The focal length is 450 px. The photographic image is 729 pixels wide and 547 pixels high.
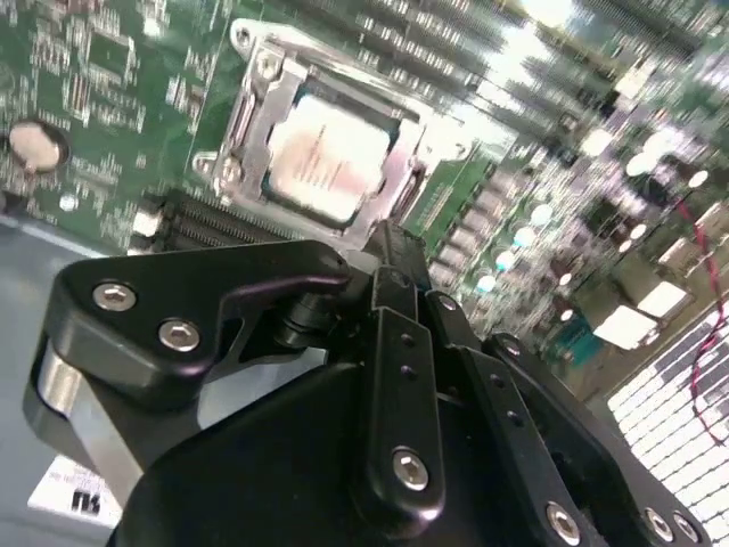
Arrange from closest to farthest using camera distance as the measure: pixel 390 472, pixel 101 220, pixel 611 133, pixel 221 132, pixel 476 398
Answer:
1. pixel 390 472
2. pixel 476 398
3. pixel 611 133
4. pixel 221 132
5. pixel 101 220

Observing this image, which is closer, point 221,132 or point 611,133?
point 611,133

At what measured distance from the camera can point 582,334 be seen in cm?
23.2

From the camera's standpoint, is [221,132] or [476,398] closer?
[476,398]

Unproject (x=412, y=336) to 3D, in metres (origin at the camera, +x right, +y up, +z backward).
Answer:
(0.011, -0.014, -0.098)

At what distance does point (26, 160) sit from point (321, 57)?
0.137 meters

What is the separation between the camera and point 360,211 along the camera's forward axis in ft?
0.653

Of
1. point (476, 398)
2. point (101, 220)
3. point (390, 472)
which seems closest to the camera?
point (390, 472)

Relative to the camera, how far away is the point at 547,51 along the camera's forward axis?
0.166 meters

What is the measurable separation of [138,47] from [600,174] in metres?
0.196

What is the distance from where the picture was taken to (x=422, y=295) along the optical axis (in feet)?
0.433

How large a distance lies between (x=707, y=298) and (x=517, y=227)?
0.083 m

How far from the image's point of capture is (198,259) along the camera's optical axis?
0.091 meters

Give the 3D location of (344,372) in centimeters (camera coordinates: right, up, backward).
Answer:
(-0.4, -2.0, -8.9)

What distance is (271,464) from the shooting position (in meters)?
0.064

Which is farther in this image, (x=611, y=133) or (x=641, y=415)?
(x=641, y=415)

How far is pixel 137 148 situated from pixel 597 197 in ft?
0.667

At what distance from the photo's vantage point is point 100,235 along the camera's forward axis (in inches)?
8.68

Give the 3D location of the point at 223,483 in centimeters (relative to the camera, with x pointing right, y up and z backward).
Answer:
(-1.8, -2.8, -5.8)

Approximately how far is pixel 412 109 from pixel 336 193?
0.046 meters

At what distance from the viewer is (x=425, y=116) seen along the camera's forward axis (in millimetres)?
181

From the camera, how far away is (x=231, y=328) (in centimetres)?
9.7

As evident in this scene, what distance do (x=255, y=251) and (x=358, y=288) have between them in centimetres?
3.1
